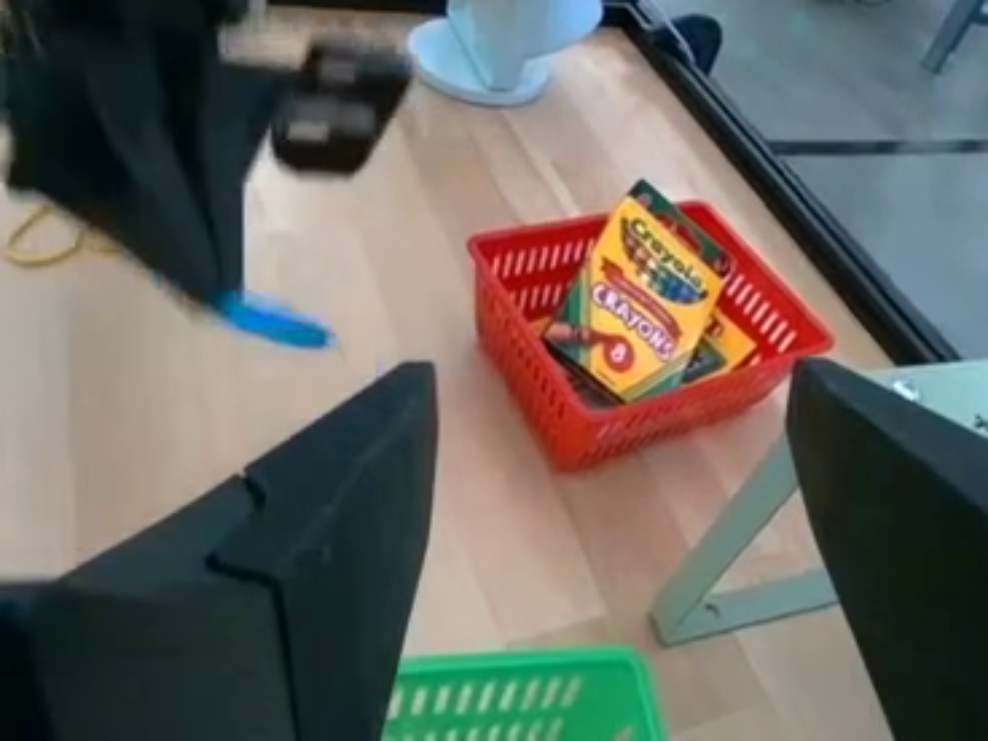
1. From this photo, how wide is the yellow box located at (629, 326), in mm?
~70 mm
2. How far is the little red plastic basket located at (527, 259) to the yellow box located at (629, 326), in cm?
~6.0 cm
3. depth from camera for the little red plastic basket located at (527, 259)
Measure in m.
~0.431 m
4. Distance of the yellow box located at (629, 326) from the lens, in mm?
~415 mm
